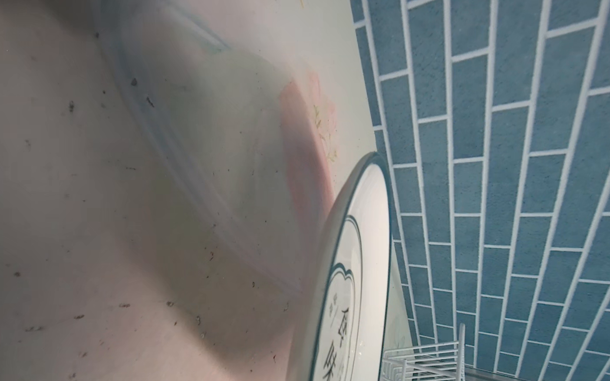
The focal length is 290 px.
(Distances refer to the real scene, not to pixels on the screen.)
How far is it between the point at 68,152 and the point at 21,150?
0.044 feet

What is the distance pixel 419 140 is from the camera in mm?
443

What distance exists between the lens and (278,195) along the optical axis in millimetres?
220

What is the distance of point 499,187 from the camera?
1.431 feet

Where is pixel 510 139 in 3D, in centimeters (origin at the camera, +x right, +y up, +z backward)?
(25.5, 5.4, -40.0)

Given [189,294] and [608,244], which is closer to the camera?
[189,294]

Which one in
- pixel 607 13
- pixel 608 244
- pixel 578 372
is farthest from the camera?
pixel 578 372

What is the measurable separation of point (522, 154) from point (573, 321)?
13.29 inches

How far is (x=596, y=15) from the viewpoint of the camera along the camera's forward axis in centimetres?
32.0

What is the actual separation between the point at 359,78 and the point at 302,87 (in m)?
0.14

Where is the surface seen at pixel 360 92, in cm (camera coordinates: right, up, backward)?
(6.4, 10.6, -38.3)

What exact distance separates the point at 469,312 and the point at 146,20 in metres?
0.69

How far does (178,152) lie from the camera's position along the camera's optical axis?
146 mm

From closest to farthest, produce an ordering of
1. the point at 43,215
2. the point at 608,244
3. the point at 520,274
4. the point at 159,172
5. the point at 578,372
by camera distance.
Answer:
the point at 43,215 → the point at 159,172 → the point at 608,244 → the point at 520,274 → the point at 578,372

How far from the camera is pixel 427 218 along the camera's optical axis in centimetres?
51.0

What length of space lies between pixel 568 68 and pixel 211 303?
1.351 feet

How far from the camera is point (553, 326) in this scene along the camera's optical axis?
21.17 inches

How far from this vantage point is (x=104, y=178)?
115 mm

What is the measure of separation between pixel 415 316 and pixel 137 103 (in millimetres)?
707

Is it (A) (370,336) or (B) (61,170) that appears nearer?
(B) (61,170)

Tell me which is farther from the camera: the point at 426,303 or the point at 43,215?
the point at 426,303

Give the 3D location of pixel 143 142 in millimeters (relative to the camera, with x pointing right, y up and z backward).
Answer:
(-73, 19, -131)

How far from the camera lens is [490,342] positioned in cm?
62.6
